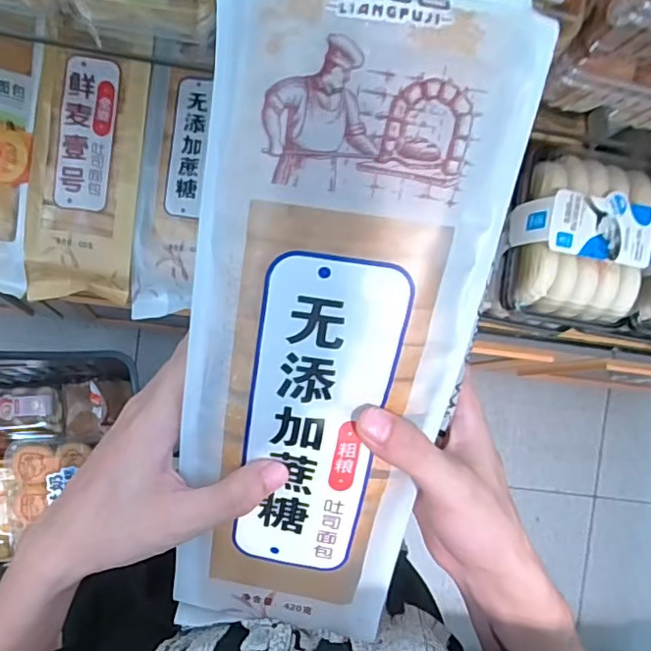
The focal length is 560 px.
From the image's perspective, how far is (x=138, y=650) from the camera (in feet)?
0.91

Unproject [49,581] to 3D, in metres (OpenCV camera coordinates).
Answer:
(-0.128, 0.118, 0.230)

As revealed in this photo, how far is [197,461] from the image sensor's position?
25.2 cm

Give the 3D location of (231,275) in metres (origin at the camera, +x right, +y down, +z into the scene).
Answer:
(-0.038, -0.018, 0.225)

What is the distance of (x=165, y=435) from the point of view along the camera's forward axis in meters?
0.24

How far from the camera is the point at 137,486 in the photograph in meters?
0.23

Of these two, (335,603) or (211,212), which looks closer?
(211,212)

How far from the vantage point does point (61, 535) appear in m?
0.23

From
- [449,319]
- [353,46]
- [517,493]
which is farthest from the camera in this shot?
[517,493]

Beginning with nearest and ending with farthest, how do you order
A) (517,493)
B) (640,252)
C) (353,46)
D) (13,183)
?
(353,46) < (13,183) < (640,252) < (517,493)

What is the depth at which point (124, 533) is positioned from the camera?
0.23m

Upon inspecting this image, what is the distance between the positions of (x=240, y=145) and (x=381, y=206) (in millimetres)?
56

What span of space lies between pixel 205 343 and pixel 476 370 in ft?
3.95

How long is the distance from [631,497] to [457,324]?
1.46 meters

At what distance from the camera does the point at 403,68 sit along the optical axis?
0.710ft

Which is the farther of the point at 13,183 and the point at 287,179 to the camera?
the point at 13,183

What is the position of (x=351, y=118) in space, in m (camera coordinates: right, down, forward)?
(0.007, -0.070, 0.217)

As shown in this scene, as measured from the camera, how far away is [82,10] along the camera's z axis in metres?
0.45

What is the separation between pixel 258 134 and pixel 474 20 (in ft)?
0.26

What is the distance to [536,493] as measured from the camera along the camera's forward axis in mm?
1447

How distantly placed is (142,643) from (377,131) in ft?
0.92

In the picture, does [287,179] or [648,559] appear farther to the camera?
[648,559]

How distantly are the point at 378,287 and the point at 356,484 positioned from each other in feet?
0.29
